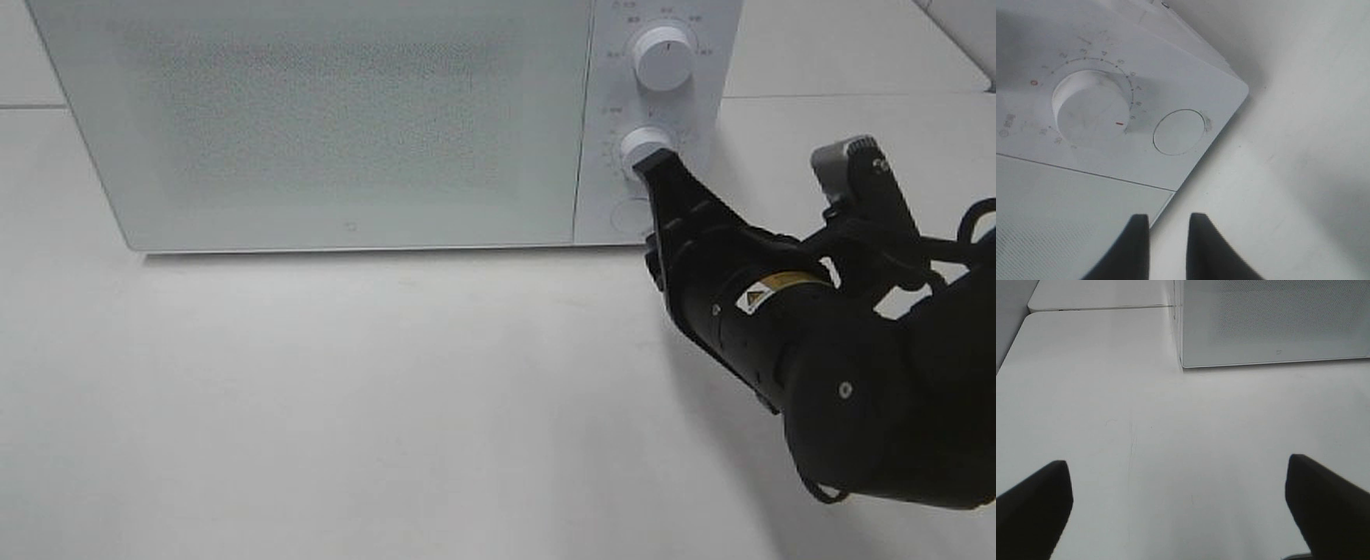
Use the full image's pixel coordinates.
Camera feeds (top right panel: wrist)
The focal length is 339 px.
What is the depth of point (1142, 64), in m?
0.182
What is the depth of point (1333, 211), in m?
0.175
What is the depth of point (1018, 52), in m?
0.157
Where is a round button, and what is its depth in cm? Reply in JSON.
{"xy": [1180, 132], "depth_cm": 21.9}
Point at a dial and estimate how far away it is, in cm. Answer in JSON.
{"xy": [1092, 109], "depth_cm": 17.0}
